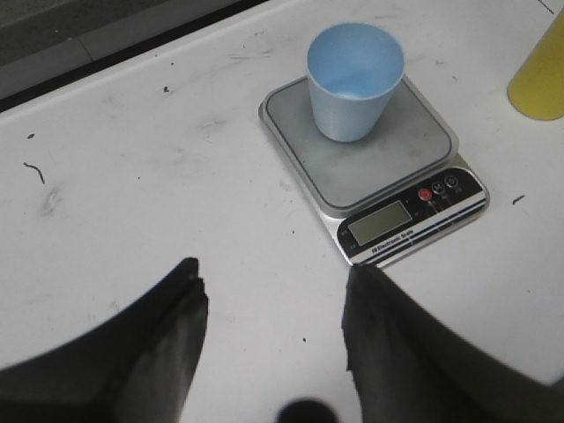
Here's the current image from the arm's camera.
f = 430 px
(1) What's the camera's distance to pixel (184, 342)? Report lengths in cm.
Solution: 9.9
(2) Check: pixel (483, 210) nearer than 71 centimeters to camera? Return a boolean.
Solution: True
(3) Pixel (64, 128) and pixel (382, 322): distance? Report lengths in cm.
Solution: 45.1
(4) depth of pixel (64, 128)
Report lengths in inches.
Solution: 18.0
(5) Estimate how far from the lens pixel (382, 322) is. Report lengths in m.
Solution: 0.096
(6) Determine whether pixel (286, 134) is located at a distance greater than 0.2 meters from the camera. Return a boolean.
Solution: True
